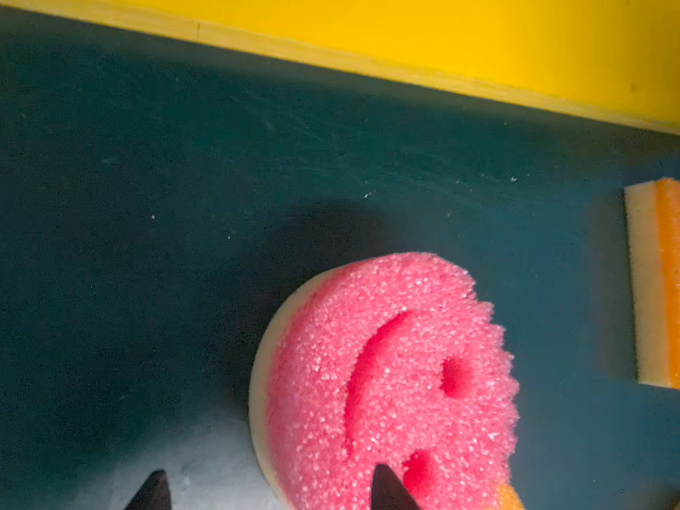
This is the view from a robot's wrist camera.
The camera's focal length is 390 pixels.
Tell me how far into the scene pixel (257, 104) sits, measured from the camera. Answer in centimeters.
Roughly 15.3 centimeters from the viewpoint.
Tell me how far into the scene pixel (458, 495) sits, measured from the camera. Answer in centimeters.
Roughly 14.1 centimeters from the viewpoint.
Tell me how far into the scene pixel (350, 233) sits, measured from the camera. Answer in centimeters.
Roughly 17.2 centimeters from the viewpoint.
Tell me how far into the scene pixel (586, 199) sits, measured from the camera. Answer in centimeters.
Roughly 26.3 centimeters from the viewpoint.
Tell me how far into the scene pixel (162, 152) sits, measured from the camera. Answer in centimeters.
Roughly 13.1 centimeters from the viewpoint.
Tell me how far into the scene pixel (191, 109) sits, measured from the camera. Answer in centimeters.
Roughly 13.8 centimeters from the viewpoint.
